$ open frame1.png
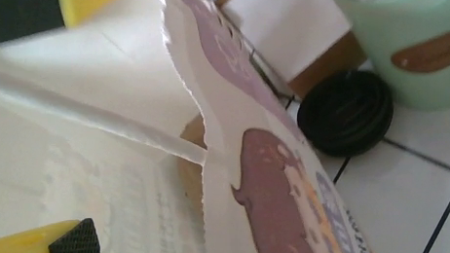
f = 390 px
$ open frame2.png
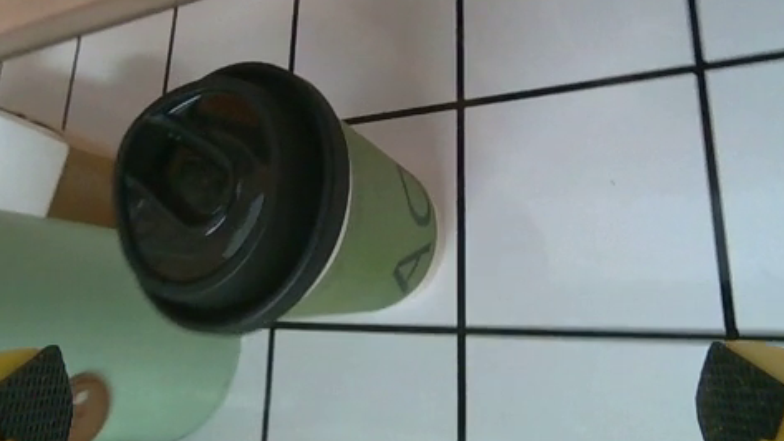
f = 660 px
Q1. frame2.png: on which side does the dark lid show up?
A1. left

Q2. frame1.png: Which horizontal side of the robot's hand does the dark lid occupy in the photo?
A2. right

